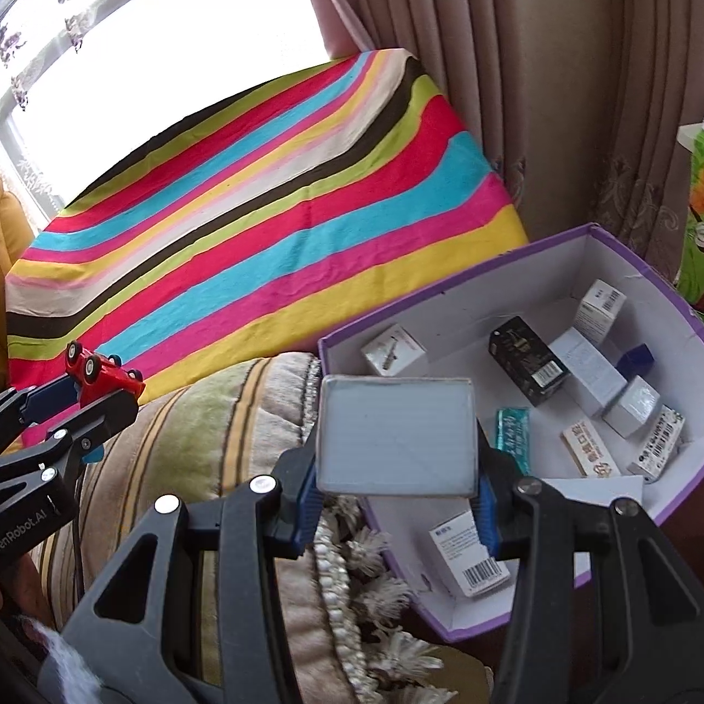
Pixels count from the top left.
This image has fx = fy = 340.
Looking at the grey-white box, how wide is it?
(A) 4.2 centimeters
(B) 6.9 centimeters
(A) 4.2 centimeters

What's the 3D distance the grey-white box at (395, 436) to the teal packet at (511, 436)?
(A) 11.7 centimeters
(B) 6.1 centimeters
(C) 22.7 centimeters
(C) 22.7 centimeters

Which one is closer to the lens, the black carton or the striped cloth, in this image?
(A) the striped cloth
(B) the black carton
(B) the black carton

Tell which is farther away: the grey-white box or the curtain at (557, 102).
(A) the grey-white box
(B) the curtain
(B) the curtain

